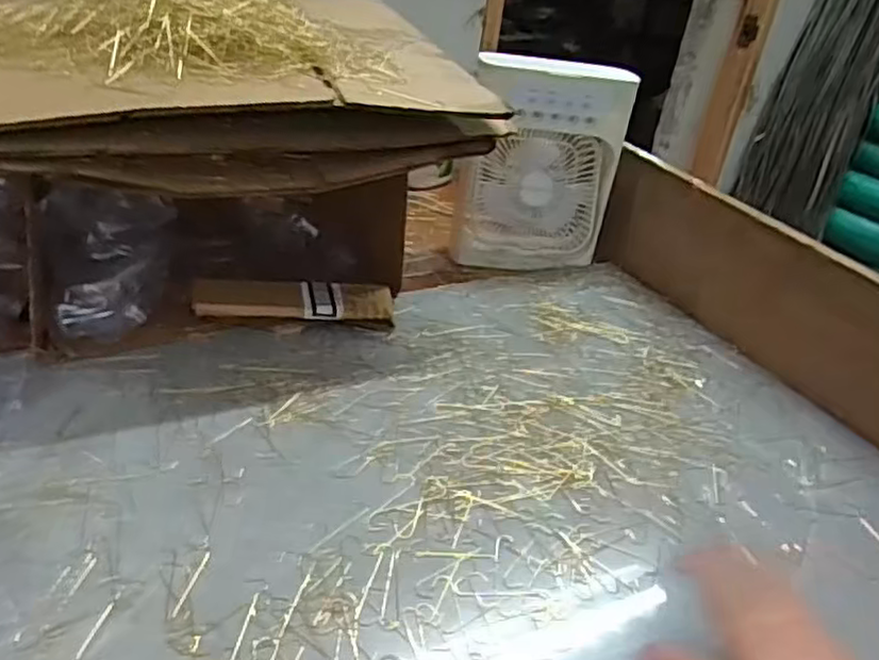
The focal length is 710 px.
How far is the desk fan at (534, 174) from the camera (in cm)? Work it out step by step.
Endpoints: (560, 60), (526, 270)
Physical size ≈ 27.2 cm
Size in the image = √((560 - 526)² + (270 - 60)²) = 213 px
Distance = focal length · physical size / size in the image = 710 · 27.2 / 213 = 90.7 cm
